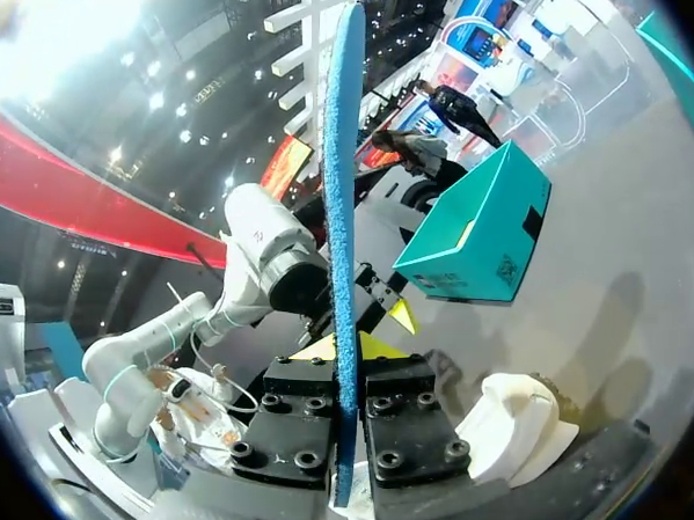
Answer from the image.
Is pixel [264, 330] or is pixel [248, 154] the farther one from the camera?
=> Pixel [248, 154] is deeper.
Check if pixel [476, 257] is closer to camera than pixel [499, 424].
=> no
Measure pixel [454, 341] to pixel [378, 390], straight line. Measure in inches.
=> They're about 16.5 inches apart.
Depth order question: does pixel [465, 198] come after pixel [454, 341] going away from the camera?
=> yes
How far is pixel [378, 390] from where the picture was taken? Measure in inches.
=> About 2.9 inches.
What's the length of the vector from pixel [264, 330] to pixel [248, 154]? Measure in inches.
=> I'd say 209.2 inches.
